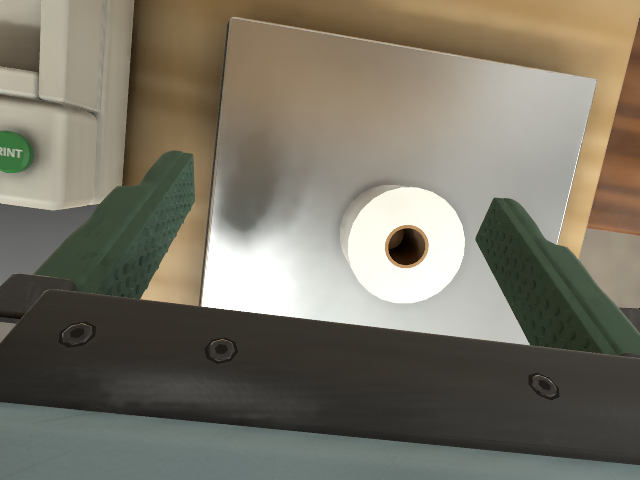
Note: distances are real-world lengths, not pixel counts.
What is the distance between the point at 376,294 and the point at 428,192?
77 millimetres

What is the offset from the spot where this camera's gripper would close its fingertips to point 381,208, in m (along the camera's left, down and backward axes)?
(-0.032, -0.005, -0.112)

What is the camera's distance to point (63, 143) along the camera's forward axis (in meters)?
0.257

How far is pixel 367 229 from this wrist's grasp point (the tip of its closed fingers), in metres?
0.117

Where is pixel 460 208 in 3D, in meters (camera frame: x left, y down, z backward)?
(-0.115, -0.026, -0.325)

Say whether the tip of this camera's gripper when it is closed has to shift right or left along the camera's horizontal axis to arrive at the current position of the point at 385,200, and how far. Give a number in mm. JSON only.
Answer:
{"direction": "right", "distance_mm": 35}

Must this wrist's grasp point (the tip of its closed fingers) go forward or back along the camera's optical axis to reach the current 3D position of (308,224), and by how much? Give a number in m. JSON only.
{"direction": "forward", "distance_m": 0.170}

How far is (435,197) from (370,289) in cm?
7.5

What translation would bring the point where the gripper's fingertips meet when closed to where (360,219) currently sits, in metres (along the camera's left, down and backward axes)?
(-0.018, 0.002, -0.113)

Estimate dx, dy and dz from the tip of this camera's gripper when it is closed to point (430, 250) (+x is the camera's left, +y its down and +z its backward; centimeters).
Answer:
(-6.6, 2.3, -11.9)

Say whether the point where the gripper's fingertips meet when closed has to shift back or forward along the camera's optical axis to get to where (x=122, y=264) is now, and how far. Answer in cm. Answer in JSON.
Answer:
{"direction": "back", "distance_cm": 5.8}

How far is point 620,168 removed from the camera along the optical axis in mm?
562

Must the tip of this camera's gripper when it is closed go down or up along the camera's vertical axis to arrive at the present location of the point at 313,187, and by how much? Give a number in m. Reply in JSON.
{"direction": "up", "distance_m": 0.026}

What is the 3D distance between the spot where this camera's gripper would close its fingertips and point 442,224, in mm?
137

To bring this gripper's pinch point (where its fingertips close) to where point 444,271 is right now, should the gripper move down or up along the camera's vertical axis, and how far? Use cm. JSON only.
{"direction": "down", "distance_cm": 3.7}

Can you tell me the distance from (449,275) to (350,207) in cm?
9.0

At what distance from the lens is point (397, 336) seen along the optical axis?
67 mm

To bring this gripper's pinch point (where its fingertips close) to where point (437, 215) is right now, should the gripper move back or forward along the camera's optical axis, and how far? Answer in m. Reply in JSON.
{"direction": "forward", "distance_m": 0.115}

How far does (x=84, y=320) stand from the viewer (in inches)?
2.37

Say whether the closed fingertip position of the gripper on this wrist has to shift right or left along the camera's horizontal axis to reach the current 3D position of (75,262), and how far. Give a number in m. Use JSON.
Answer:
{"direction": "left", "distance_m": 0.062}
